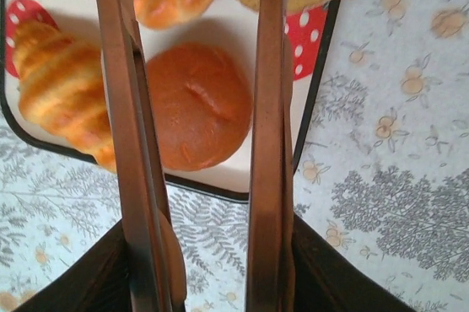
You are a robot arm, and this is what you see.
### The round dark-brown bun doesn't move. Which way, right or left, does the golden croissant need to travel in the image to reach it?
Right.

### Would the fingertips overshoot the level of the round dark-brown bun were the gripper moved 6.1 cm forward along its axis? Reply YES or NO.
NO.

